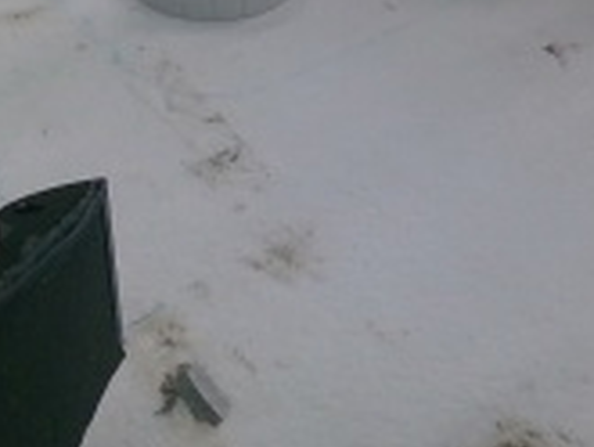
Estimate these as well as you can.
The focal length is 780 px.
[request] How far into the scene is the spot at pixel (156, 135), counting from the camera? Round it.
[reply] 22cm
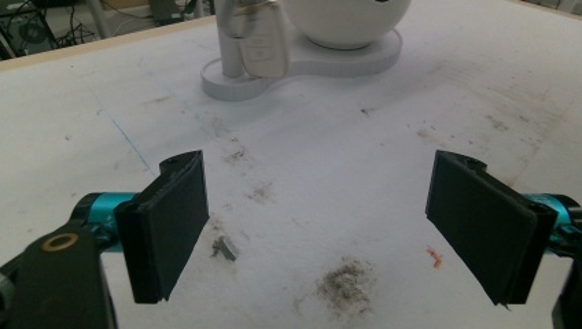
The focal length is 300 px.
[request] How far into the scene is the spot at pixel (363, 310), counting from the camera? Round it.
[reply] 14cm
